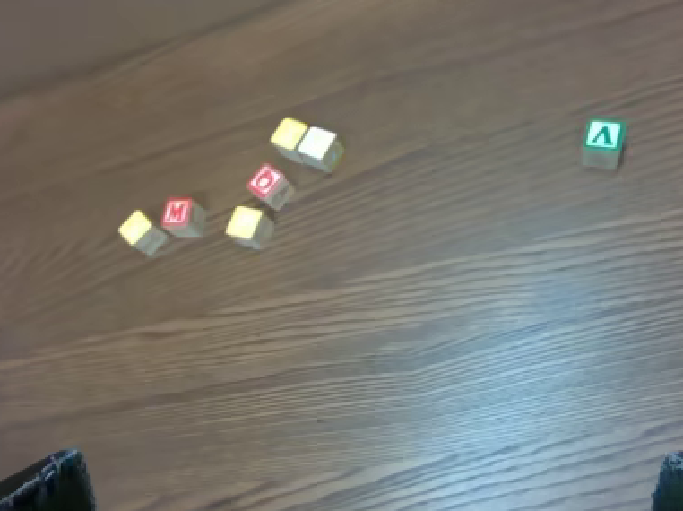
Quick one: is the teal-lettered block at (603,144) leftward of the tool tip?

No

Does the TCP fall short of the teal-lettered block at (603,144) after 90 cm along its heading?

No

